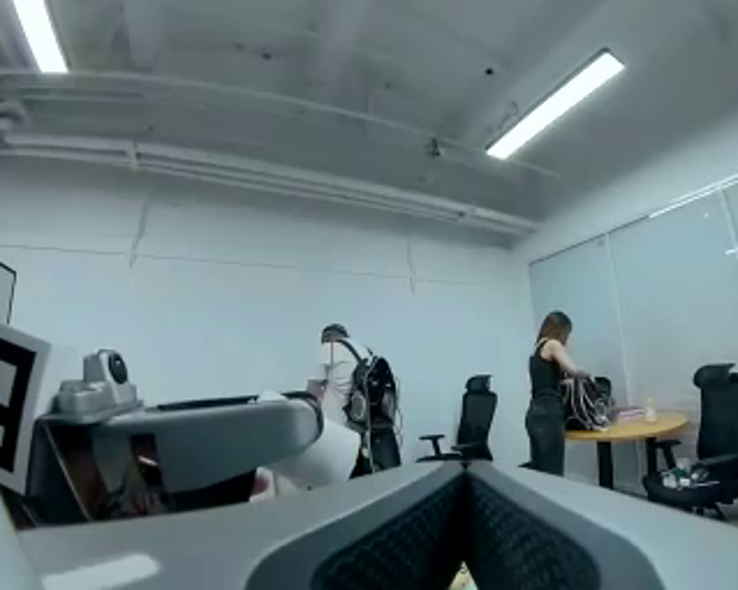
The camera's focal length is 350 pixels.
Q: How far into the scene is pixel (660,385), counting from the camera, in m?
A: It's roughly 2.033 metres from the lens.
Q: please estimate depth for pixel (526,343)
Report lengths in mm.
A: Roughly 3603 millimetres from the viewpoint.
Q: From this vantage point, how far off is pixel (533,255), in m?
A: Approximately 3.545 metres.
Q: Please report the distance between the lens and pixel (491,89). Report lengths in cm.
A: 272.8 centimetres from the camera.
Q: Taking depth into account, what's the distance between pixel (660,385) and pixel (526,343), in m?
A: Somewhere around 1.645 metres.
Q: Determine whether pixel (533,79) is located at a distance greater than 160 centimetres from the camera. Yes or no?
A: Yes
